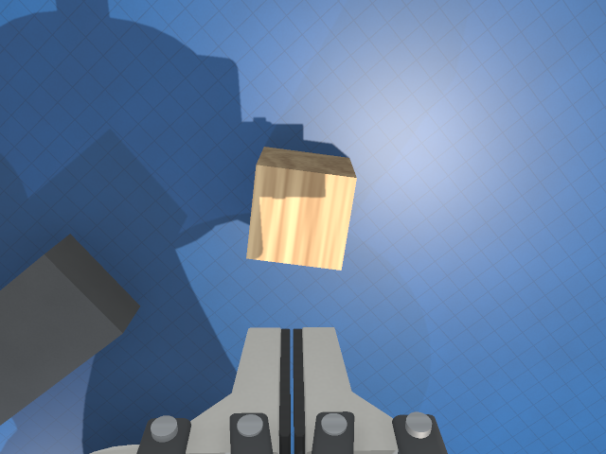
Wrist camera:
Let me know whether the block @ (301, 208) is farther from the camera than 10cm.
Yes
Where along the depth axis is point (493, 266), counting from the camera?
Roughly 27.2cm
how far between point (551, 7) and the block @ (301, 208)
Roughly 13.9cm
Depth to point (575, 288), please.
Roughly 27.6cm
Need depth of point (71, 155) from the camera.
Roughly 25.7cm
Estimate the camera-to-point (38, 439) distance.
Roughly 30.9cm
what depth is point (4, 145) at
Roughly 25.5cm
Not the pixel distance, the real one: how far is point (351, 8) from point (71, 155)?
Roughly 14.6cm
